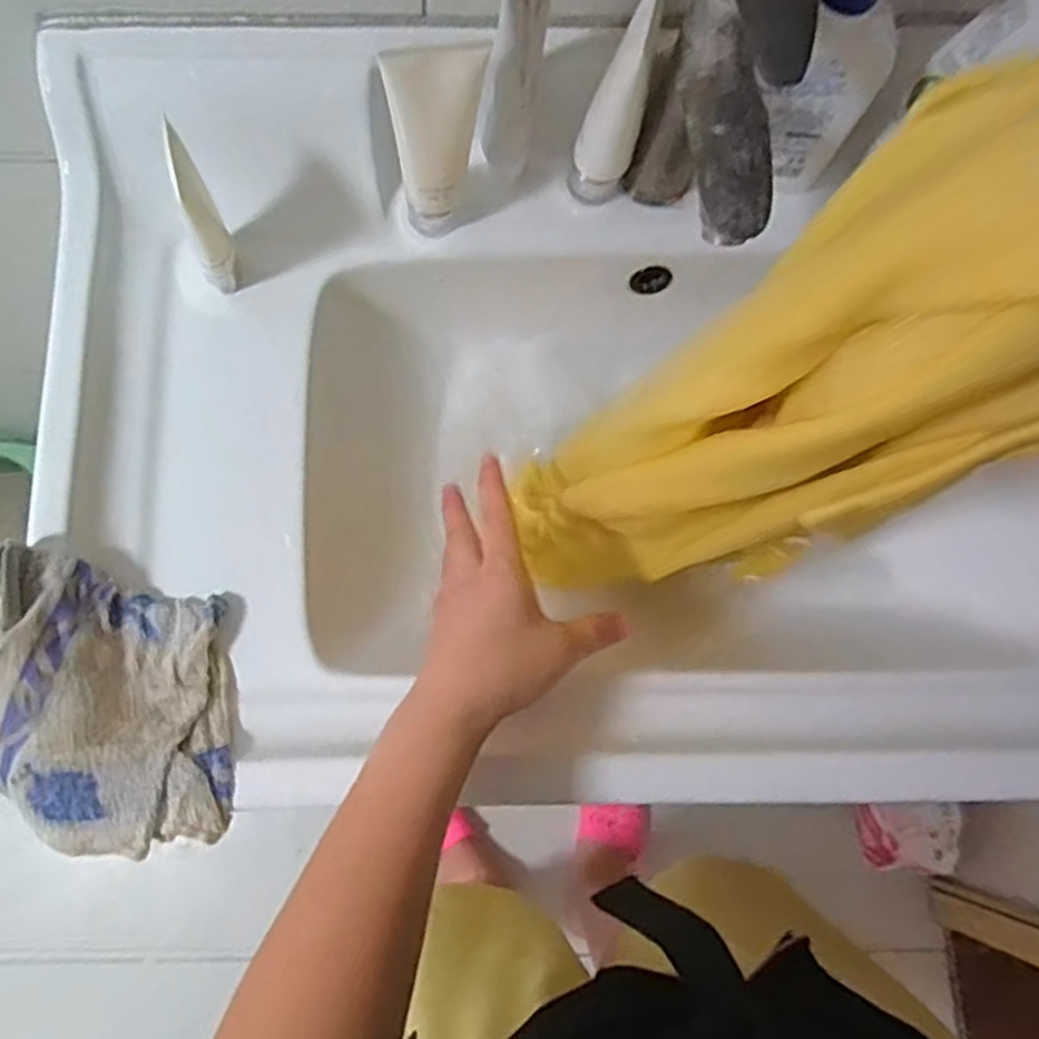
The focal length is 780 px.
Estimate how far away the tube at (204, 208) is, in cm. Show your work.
Opposite edges: (162, 135), (237, 286)
Real span ≈ 10.2 cm
Span in the image = √((237 - 162)² + (286 - 135)²) = 169 px
Depth = focal length · real span / span in the image = 780 · 10.2 / 169 = 47.1 cm
